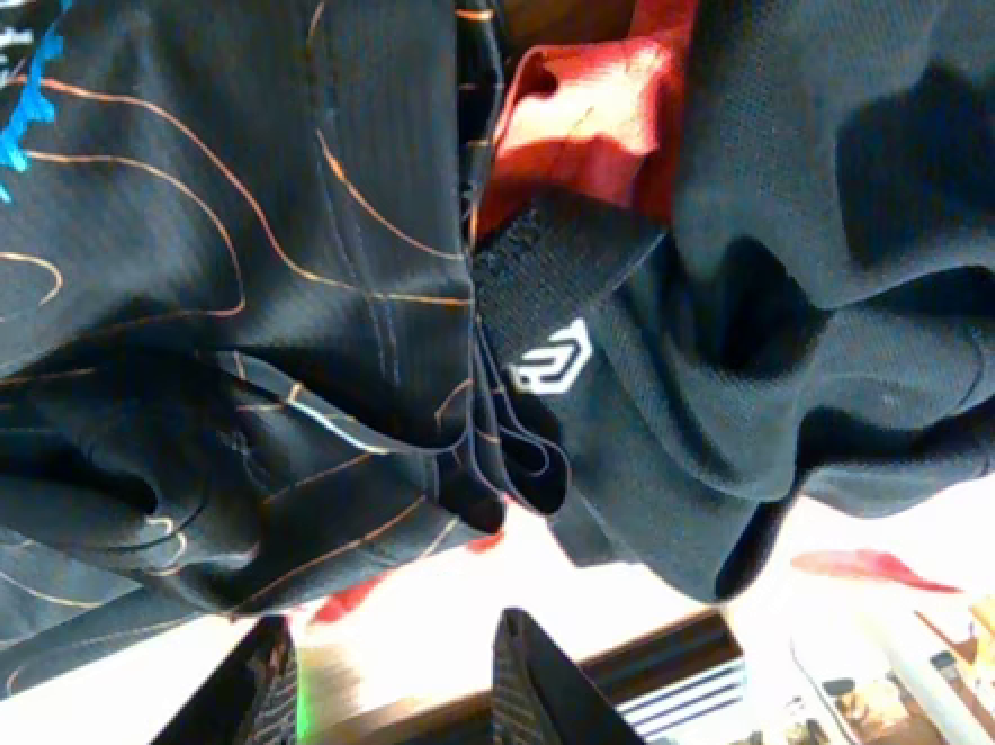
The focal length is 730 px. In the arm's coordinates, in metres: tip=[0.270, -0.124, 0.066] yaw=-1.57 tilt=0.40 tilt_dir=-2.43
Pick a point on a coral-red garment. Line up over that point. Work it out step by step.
Coral-red garment: at (588, 131)
Going straight down, the gripper lands at: (304, 370)
Gap right in the image ≈ 0.053 m
Gap up in the image ≈ 0.040 m
Image right, in the arm's axes = (cos(yaw), sin(yaw)) = (cos(-1.57), sin(-1.57)) = (0.001, -1.000)
Image up, in the arm's axes = (-sin(yaw), cos(yaw)) = (1.000, 0.001)
Move = gap right × image right + gap up × image up = 0.053 × (0.001, -1.000) + 0.040 × (1.000, 0.001) = (0.040, -0.053) m
Target = tip + move = (0.270, -0.124) + (0.040, -0.053) = (0.310, -0.177) m
Length of the move = √(0.040² + (-0.053)²) = 0.066 m
Lined up before moving (within 0.02 m)? 0.066 ≥ 0.02, so no
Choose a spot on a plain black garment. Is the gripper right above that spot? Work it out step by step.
Plain black garment: at (854, 336)
Going straight down, the gripper lands at: (304, 370)
Gap right in the image ≈ 0.101 m
Gap up in the image ≈ 0.007 m
Image right, in the arm's axes = (cos(yaw), sin(yaw)) = (cos(-1.57), sin(-1.57)) = (0.001, -1.000)
Image up, in the arm's axes = (-sin(yaw), cos(yaw)) = (1.000, 0.001)
Move = gap right × image right + gap up × image up = 0.101 × (0.001, -1.000) + 0.007 × (1.000, 0.001) = (0.007, -0.101) m
Target = tip + move = (0.270, -0.124) + (0.007, -0.101) = (0.277, -0.225) m
Length of the move = √(0.007² + (-0.101)²) = 0.101 m
Lined up (within 0.02 m)? 0.101 ≥ 0.02, so no
